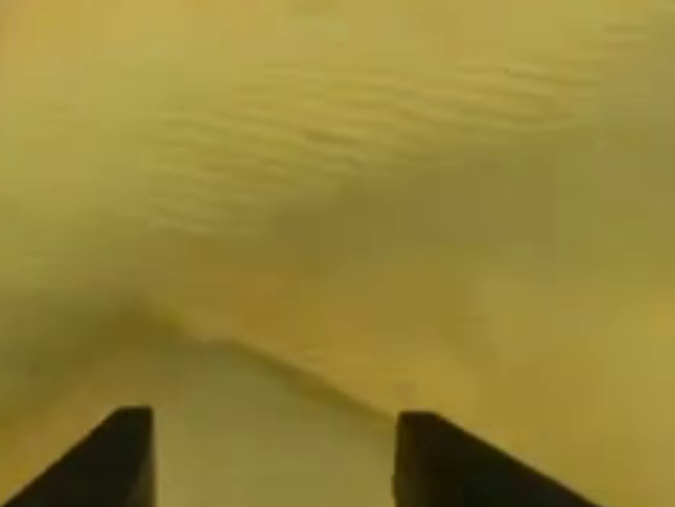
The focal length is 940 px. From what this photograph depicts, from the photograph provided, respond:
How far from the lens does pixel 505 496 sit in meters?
0.082

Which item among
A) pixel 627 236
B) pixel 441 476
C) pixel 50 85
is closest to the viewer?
pixel 441 476

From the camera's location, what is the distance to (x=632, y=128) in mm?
125

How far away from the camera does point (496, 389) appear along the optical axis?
0.460 feet

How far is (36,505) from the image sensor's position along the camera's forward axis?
75mm

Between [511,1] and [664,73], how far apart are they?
20mm

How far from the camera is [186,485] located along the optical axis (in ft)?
0.432

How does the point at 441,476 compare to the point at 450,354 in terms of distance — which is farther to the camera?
the point at 450,354

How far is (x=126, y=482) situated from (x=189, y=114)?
0.154 ft

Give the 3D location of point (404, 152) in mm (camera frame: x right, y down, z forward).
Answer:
(7, -12, 117)

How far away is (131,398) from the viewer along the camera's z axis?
129 millimetres

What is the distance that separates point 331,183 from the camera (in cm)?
11.7

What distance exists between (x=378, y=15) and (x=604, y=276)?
5.0 centimetres

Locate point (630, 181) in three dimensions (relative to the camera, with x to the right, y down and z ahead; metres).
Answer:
(0.037, -0.009, 0.131)

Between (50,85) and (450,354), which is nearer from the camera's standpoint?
(50,85)

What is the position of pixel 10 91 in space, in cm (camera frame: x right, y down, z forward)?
(-4.0, -2.0, 11.2)

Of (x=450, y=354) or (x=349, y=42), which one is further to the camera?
(x=450, y=354)

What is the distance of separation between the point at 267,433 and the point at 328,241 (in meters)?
0.031

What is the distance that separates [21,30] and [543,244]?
7.6 centimetres

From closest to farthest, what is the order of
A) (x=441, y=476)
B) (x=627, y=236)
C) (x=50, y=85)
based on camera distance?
(x=441, y=476) < (x=50, y=85) < (x=627, y=236)

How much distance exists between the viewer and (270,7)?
0.411ft

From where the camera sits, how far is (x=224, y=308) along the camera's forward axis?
127 millimetres
